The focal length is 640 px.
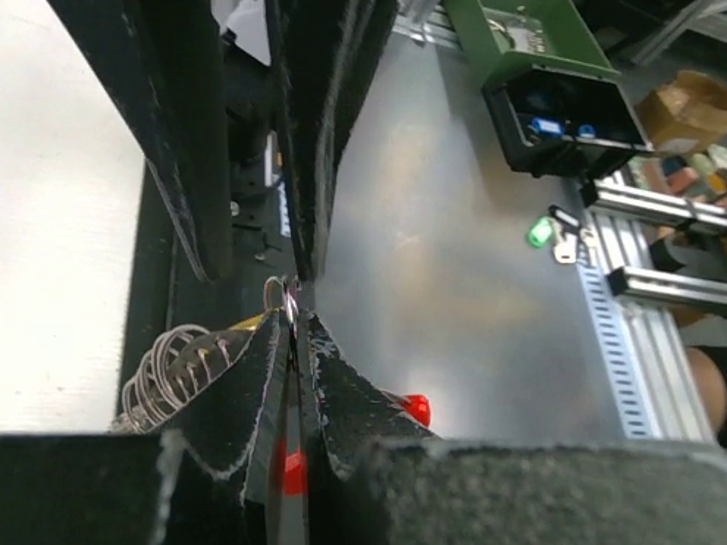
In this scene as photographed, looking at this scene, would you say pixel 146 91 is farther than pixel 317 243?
No

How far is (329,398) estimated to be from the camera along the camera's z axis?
93 millimetres

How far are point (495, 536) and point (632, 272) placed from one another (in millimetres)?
795

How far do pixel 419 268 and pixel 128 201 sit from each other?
293 mm

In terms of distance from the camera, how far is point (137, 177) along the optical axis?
1.861 feet

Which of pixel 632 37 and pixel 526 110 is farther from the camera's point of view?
pixel 632 37

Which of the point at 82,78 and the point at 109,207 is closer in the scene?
the point at 109,207

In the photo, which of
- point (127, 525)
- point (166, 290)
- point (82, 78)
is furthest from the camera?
point (82, 78)

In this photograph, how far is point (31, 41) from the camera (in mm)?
586

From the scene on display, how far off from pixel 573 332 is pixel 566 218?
155mm

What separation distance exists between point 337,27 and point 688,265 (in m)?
0.858

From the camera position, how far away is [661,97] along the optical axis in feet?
7.901

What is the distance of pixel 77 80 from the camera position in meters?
0.587

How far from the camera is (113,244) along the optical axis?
1.730ft

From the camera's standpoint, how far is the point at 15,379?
44.5cm

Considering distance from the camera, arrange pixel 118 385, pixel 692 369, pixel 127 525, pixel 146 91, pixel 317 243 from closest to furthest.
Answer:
pixel 127 525 → pixel 146 91 → pixel 317 243 → pixel 118 385 → pixel 692 369

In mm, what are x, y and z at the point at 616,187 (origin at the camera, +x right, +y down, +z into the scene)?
(320, -110, 840)

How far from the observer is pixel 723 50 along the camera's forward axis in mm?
3245

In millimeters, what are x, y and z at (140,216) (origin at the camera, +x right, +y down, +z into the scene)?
(-200, -50, 551)

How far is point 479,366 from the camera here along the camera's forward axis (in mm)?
635

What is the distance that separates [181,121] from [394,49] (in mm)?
734

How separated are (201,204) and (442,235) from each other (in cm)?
56.3

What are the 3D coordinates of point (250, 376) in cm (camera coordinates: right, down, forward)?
(-1.8, 1.7, 10.1)
